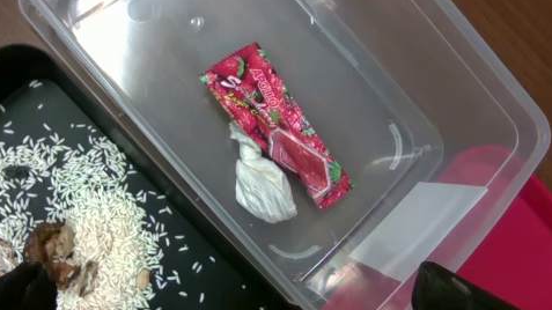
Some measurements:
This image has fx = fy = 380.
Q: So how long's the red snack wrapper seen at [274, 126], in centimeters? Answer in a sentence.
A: The physical length of the red snack wrapper seen at [274, 126] comes to roughly 13.4cm.
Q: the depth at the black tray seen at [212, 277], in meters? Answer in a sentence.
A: Measured from the camera, the black tray seen at [212, 277] is 0.276m away.
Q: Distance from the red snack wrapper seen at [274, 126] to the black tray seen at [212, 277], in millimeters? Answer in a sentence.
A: The 3D distance between the black tray seen at [212, 277] and the red snack wrapper seen at [274, 126] comes to 120mm.
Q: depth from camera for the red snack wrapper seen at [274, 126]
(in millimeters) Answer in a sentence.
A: The depth of the red snack wrapper seen at [274, 126] is 276mm.
